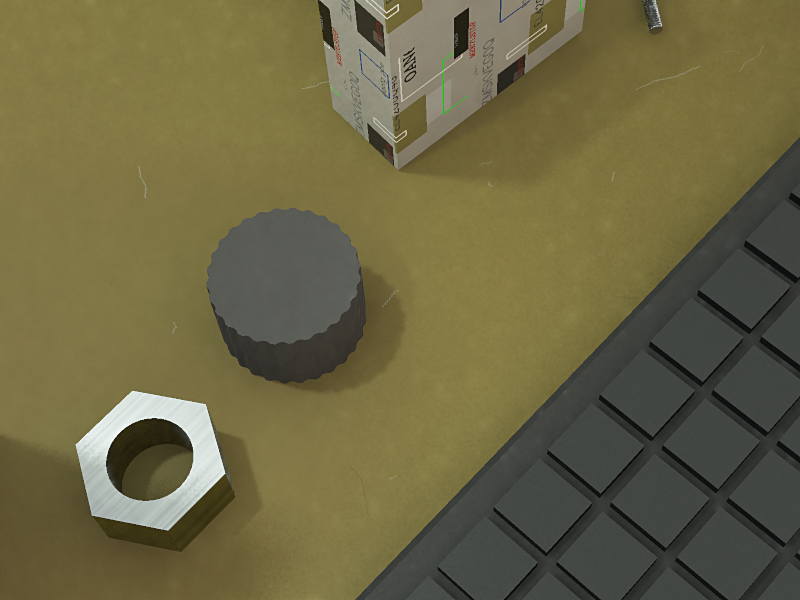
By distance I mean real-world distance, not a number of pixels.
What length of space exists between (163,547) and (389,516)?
0.055m

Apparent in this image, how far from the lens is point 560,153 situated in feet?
1.246

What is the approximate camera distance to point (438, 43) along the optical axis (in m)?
0.345

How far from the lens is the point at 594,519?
1.040 ft

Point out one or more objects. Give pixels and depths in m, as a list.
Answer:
- cap (288,294): 0.336 m

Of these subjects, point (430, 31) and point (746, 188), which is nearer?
point (430, 31)

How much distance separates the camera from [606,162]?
1.239 feet

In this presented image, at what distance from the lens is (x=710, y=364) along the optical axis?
0.330m

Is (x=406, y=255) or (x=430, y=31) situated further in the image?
(x=406, y=255)

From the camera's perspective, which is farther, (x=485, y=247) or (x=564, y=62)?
(x=564, y=62)

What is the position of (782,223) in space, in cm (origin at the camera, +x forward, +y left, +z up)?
(34.7, -9.6, 1.9)

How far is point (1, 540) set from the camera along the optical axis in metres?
0.335

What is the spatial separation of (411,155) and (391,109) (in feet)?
0.085

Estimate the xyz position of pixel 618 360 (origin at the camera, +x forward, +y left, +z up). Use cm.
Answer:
(33.5, -5.3, -1.5)

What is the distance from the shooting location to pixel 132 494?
33.9cm

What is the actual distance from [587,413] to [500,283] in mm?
51

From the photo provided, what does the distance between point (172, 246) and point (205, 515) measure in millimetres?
79

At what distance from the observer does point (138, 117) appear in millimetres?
391
